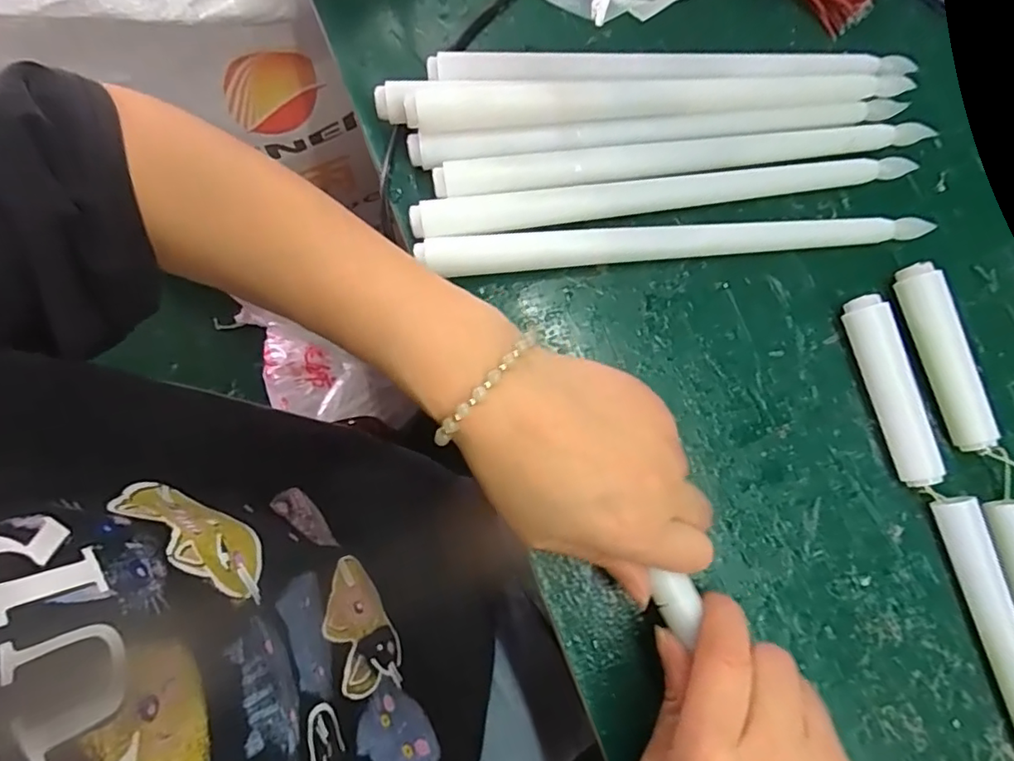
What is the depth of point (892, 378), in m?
0.253
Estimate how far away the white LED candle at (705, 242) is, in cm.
27.8
